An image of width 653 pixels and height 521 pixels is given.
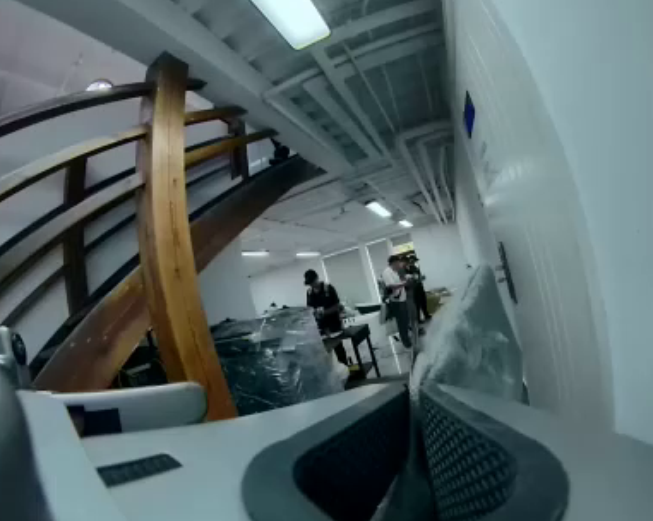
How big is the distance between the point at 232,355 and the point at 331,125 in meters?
2.021

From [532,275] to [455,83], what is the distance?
106.9 centimetres

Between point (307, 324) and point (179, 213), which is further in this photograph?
point (307, 324)

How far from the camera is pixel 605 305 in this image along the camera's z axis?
0.961ft

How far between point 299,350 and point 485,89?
5.241 ft

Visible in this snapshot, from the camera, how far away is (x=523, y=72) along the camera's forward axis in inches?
14.80

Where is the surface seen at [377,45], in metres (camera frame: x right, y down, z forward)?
(0.195, -1.163, 1.150)

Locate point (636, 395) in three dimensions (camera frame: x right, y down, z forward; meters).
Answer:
(0.514, 0.256, 0.208)

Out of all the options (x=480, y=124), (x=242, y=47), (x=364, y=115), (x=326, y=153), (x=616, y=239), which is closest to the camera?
(x=616, y=239)

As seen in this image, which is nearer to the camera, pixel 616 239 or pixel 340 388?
pixel 616 239

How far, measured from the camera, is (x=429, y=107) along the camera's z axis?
1858mm

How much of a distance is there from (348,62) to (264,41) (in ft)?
1.674

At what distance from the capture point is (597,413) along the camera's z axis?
0.359 metres

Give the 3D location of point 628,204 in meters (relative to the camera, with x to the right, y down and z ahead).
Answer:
(0.414, -0.083, 0.198)

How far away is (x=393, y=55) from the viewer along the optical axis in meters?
1.204

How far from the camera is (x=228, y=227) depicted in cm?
143.4

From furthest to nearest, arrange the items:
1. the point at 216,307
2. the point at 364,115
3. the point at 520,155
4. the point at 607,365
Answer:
the point at 216,307 → the point at 364,115 → the point at 520,155 → the point at 607,365

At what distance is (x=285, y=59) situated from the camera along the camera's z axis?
1444mm

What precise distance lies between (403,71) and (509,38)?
4.643ft

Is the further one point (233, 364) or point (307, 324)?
point (307, 324)

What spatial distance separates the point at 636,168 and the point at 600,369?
1.515 feet

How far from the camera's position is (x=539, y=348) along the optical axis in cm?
82.5

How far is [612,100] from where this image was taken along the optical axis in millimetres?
169
